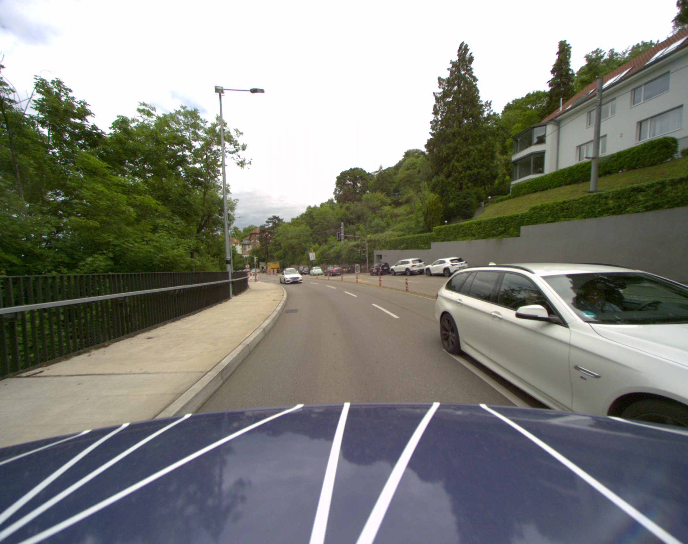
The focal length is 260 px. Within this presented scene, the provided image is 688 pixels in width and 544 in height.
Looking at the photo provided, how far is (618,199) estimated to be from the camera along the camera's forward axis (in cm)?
1259

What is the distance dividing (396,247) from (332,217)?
35832mm

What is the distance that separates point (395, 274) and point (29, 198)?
86.9ft

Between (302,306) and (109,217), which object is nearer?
(109,217)

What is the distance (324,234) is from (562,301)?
66.7m

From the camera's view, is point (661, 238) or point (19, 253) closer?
point (19, 253)

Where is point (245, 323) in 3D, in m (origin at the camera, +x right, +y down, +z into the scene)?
(-2.76, 1.46, 7.53)

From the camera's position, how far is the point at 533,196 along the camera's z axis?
24860 millimetres

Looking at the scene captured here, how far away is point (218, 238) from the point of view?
120ft

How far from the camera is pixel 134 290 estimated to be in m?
5.88

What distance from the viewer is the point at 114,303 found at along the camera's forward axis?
16.8ft

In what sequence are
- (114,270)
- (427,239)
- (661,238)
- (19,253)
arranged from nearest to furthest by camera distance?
(19,253) < (114,270) < (661,238) < (427,239)

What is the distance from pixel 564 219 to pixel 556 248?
1.71 metres

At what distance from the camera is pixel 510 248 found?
18.4 m

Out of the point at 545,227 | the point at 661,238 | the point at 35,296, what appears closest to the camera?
the point at 35,296

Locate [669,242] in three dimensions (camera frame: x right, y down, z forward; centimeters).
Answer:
(1297, -116, 1032)

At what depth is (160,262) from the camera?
8.16 m

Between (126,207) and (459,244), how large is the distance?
905 inches

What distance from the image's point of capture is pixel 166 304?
7127 millimetres

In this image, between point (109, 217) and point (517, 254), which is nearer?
point (109, 217)

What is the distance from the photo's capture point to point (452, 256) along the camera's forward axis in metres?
24.6

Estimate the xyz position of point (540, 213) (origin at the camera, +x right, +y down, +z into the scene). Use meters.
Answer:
(12.58, -3.76, 16.72)

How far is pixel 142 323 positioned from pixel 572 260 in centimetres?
1882
